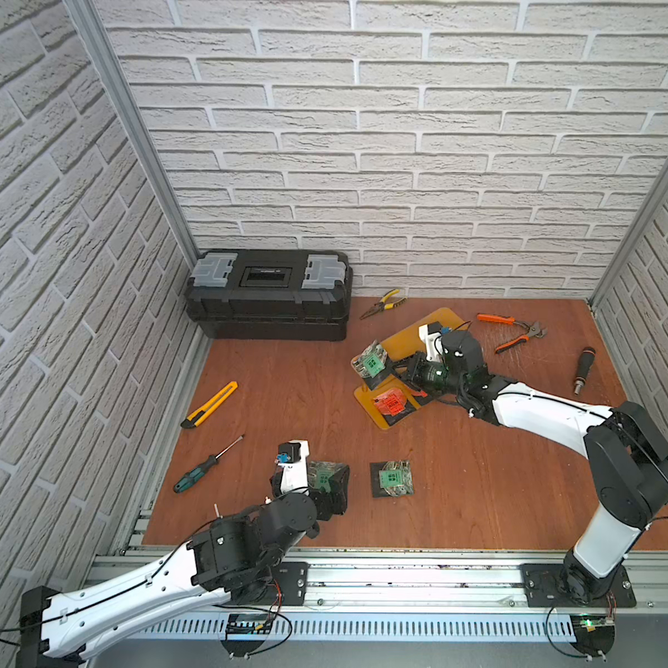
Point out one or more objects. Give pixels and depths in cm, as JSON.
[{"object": "red tea bag large", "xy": [392, 403], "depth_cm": 98.8}, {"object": "black orange screwdriver handle", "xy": [587, 355], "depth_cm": 108.0}, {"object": "black plastic toolbox", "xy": [253, 296], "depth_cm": 99.7}, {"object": "orange black pliers", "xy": [535, 329], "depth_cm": 114.5}, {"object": "green handled screwdriver", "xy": [191, 476], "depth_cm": 86.2}, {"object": "aluminium frame rail", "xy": [454, 588], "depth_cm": 76.9}]
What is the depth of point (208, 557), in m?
0.557
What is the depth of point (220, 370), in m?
1.065
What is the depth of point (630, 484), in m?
0.472
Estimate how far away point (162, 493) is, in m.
0.865
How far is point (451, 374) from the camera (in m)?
0.729
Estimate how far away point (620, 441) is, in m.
0.537
